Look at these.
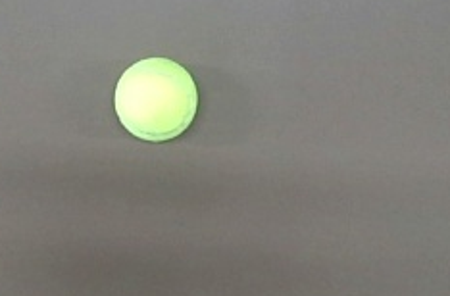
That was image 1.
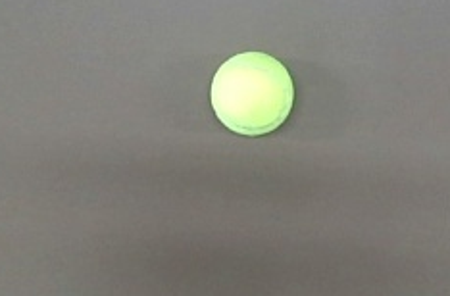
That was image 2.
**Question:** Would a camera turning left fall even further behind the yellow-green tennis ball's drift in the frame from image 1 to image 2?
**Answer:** yes

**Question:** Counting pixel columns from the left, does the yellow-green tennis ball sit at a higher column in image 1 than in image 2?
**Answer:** no

